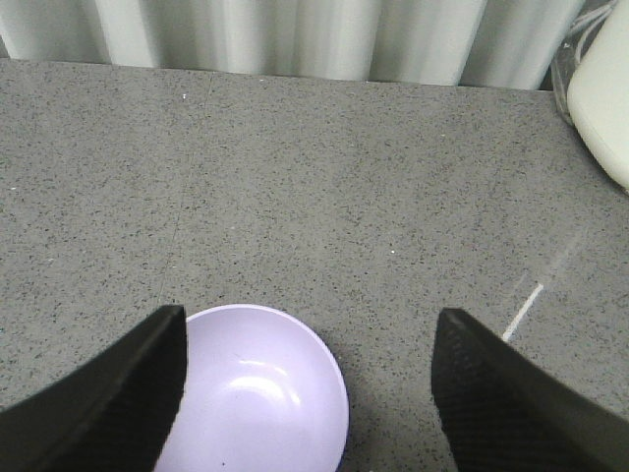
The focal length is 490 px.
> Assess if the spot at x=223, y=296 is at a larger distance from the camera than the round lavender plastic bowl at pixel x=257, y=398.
yep
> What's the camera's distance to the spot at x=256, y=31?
56.3 cm
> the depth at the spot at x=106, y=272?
41.0 cm
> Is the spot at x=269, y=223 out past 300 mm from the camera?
yep
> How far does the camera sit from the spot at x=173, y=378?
10.7 cm
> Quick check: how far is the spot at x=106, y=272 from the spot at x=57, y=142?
18.0 cm
